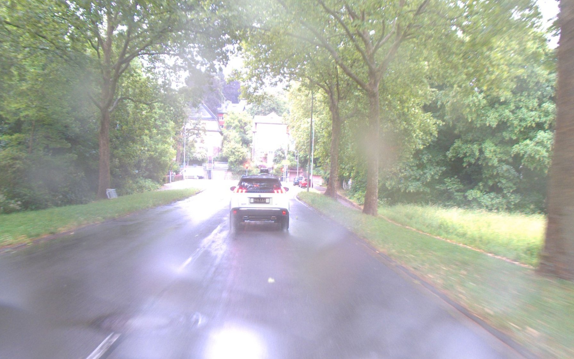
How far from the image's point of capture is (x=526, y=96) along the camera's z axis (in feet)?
152

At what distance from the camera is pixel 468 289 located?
6741 millimetres

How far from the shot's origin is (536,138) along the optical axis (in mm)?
39523

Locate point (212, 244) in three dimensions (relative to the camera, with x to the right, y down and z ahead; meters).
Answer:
(-1.68, 1.39, 11.64)

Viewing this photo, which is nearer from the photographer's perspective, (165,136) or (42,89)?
(42,89)

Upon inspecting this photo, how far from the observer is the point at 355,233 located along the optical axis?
14.5 m

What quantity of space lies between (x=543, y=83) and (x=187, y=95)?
28.4 metres

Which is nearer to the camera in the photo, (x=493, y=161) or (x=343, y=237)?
(x=343, y=237)

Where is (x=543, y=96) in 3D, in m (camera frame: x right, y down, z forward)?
(20.86, -6.42, 42.19)

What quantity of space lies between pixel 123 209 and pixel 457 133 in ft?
109

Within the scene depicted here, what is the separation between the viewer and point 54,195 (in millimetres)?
33748

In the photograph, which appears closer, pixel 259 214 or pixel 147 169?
pixel 259 214

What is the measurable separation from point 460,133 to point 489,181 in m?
12.0

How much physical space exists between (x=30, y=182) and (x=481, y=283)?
100 feet

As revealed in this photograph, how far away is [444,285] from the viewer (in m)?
7.19

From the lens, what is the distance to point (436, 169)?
1807 inches

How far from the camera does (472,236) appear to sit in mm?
26022

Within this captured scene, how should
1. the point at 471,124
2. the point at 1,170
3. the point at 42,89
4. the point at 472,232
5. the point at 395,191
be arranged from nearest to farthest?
the point at 472,232 < the point at 42,89 < the point at 1,170 < the point at 471,124 < the point at 395,191

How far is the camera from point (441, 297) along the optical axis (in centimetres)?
677

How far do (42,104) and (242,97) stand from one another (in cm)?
1422

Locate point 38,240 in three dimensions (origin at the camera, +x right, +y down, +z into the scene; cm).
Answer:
(-560, 132, 1168)

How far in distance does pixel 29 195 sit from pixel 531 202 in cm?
3757

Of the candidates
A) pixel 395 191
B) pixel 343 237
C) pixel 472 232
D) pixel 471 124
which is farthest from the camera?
pixel 395 191
